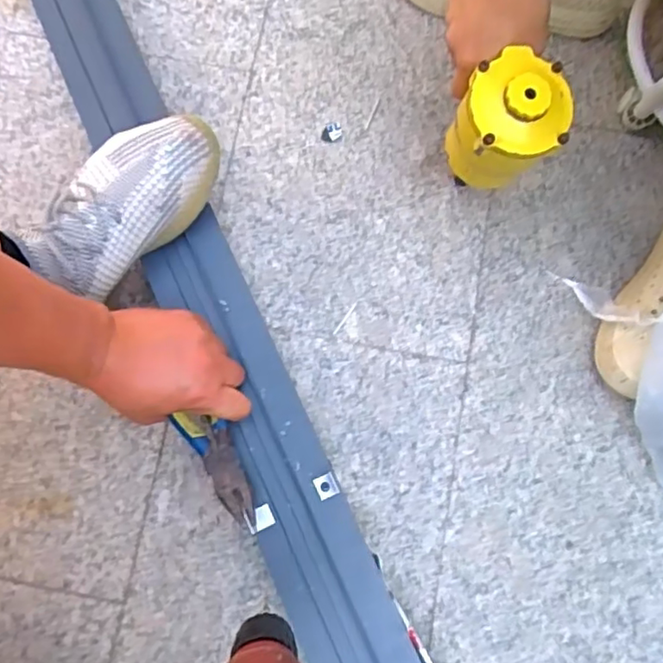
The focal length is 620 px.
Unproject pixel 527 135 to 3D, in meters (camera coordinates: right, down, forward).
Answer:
(0.160, -0.159, 0.504)

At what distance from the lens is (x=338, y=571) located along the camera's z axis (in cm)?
55.1

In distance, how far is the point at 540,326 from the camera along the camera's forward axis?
2.213 feet

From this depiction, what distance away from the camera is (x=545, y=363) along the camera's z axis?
0.665m

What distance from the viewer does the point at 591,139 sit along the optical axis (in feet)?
2.397

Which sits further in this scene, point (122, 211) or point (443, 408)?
point (443, 408)

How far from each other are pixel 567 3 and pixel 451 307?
0.387m

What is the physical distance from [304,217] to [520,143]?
265 mm

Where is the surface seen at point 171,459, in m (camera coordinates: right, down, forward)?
(-0.164, 0.131, 0.636)

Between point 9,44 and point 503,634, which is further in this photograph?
point 9,44

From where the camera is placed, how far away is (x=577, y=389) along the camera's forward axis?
26.00 inches

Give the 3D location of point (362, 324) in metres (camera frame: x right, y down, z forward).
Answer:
(0.033, -0.008, 0.668)

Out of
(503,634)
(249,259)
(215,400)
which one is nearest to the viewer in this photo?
(215,400)

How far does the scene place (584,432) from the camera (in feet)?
2.133

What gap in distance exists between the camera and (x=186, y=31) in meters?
0.741

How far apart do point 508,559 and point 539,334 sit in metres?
0.236

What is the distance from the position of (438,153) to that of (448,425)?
1.015ft

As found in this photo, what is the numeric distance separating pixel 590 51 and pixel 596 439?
1.546ft

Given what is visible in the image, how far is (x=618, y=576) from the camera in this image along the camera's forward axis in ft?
2.028

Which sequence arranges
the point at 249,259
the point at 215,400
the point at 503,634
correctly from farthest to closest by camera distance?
the point at 249,259
the point at 503,634
the point at 215,400

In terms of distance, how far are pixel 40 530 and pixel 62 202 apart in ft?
1.063

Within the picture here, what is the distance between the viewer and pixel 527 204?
70.6 cm

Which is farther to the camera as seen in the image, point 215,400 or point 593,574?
point 593,574
